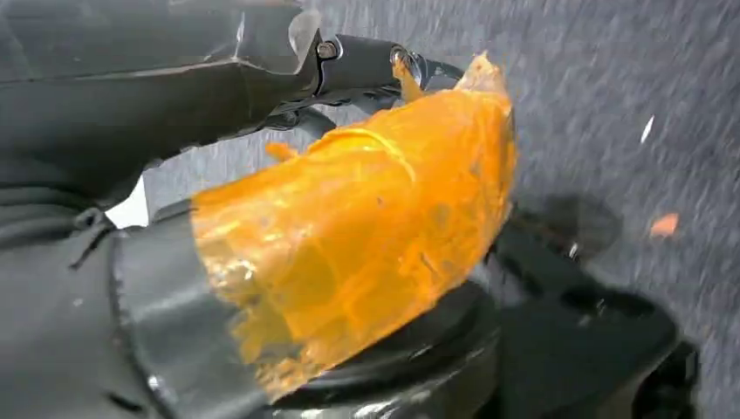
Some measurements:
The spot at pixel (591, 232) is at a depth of 58.1 centimeters.
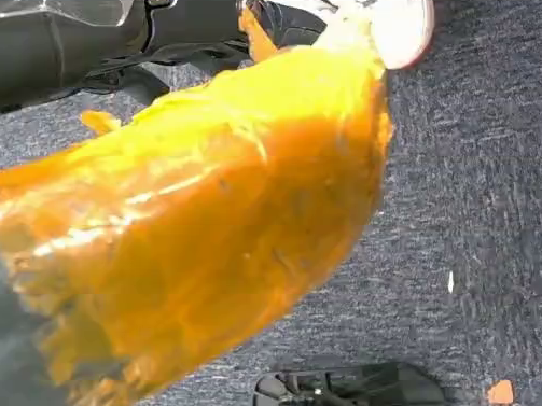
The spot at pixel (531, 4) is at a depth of 64.7 centimeters.
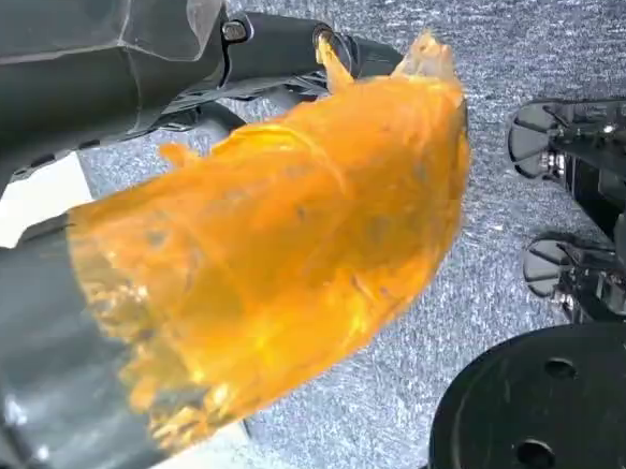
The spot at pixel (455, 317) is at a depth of 82.8 centimeters.
